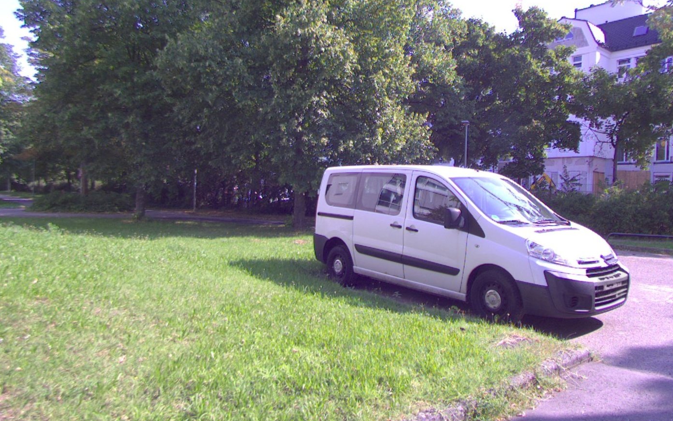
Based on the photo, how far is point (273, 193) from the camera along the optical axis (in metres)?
29.5

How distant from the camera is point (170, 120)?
1773 centimetres

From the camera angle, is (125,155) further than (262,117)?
Yes

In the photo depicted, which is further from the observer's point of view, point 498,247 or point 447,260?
point 447,260

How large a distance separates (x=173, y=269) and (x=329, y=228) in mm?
2550

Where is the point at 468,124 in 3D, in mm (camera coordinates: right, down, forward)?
(5713, -3585, 20455)

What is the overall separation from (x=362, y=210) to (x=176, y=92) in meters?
13.4

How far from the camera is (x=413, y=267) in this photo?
258 inches

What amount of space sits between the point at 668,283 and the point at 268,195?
23821 millimetres

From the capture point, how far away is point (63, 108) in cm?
1839

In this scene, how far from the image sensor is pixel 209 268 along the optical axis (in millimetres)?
7215

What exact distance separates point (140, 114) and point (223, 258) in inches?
477

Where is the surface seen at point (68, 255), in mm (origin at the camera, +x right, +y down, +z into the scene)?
(-3497, 558, 6477)

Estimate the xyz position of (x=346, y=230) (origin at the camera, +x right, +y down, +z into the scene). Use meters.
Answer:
(0.16, 0.31, 7.73)

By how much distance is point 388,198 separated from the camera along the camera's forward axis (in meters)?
7.56

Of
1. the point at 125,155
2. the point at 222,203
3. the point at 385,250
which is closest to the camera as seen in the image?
the point at 385,250

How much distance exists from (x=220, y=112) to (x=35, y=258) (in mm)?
10270

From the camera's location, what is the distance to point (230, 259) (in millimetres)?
8159

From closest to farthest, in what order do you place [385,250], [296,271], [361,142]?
1. [385,250]
2. [296,271]
3. [361,142]

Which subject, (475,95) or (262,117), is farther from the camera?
(475,95)

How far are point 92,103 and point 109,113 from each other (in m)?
1.53

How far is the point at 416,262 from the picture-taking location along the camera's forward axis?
6.48 metres

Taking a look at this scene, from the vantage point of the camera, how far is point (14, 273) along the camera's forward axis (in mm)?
5028
